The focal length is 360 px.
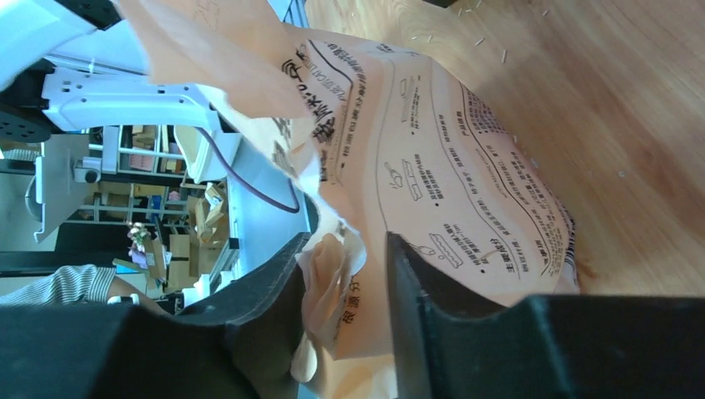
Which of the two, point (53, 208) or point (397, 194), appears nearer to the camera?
point (397, 194)

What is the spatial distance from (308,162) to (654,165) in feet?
0.609

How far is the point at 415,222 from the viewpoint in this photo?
6.46 inches

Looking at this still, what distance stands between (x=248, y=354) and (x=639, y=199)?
0.726 ft

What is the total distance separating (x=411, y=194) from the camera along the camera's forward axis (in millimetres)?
170

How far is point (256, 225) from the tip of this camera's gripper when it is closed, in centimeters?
68.1

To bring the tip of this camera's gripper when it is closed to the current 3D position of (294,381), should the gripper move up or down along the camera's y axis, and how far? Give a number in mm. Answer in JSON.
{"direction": "down", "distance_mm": 37}

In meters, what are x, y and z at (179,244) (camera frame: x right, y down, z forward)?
(-1.803, 0.504, 3.791)

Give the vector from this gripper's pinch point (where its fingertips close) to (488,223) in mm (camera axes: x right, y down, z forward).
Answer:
(76, -5, 30)

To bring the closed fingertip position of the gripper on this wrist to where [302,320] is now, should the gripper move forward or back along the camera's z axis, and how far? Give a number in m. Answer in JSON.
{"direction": "back", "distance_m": 0.030}

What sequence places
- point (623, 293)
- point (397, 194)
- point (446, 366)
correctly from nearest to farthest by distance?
point (446, 366) < point (397, 194) < point (623, 293)

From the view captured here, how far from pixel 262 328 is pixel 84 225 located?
4.917 m

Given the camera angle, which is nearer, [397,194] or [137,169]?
[397,194]

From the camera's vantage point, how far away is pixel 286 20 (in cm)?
73.7

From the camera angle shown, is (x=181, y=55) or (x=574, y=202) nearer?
(x=181, y=55)

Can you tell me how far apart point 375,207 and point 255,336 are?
0.332 feet

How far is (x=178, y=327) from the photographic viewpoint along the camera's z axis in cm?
4.3

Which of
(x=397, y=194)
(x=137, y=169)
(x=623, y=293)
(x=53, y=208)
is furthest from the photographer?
(x=137, y=169)

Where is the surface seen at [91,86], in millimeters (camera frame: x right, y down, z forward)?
(-313, -135, 430)

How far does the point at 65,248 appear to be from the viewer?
3858 millimetres

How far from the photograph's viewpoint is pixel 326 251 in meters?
0.142

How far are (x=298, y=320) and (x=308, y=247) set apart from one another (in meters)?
0.033

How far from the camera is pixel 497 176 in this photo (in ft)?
0.652

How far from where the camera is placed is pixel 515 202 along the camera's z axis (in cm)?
19.4

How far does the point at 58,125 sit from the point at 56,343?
0.533 meters

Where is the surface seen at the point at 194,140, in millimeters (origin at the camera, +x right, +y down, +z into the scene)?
(-436, -161, 1007)

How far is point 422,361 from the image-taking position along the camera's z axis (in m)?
0.072
